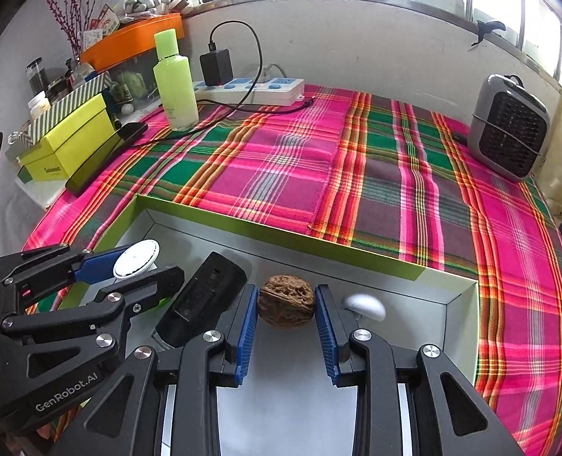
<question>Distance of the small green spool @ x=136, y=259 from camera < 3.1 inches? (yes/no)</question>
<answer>No.</answer>
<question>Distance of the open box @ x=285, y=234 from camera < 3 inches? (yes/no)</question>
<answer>No.</answer>
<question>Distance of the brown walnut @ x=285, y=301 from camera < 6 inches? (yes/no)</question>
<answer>Yes.</answer>
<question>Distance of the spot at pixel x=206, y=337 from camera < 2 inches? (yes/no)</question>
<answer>No.</answer>
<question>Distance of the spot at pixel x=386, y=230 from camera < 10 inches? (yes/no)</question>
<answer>Yes.</answer>
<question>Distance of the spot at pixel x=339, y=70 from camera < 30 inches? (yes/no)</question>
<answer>Yes.</answer>
